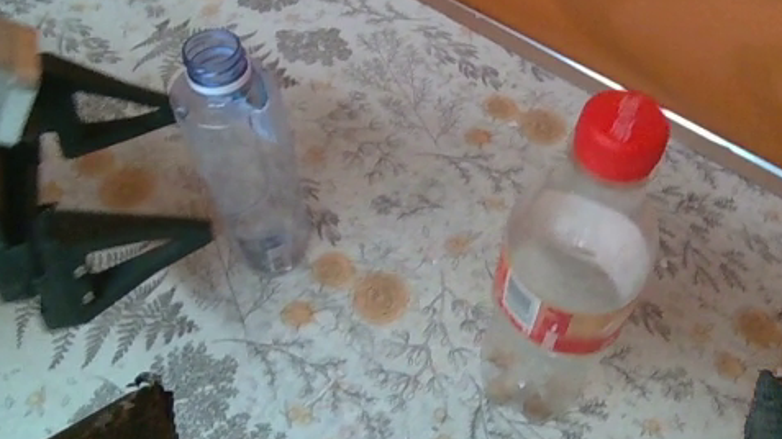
Input: True or false: the bluish unlabelled bottle at (x=228, y=108) is not larger than the red cap at (x=622, y=128) in real life?
Options: true | false
Output: false
Input: Which would be the incorrect pick if the instruction was 'take the one on the left in this view', the red cap at (x=622, y=128) or the bluish unlabelled bottle at (x=228, y=108)?
Options: the bluish unlabelled bottle | the red cap
Output: the red cap
Input: To set a cup down right next to the red-capped bottle at (x=577, y=253), which side of the image should it go on, left or right?
Options: left | right
Output: right
Input: Which way in the image should the red-capped bottle at (x=577, y=253) be dragged so it ends up nearer the bluish unlabelled bottle at (x=228, y=108), left or right?
Options: right | left
Output: left
Input: With a gradient filter shading the lower part of the frame, which of the red cap at (x=622, y=128) or the red-capped bottle at (x=577, y=253) receives heavier shading?
Options: the red cap | the red-capped bottle
Output: the red-capped bottle
Input: Would the bluish unlabelled bottle at (x=228, y=108) need a longer hook than the red cap at (x=622, y=128) to pull it in to the camera?
Options: yes | no
Output: yes
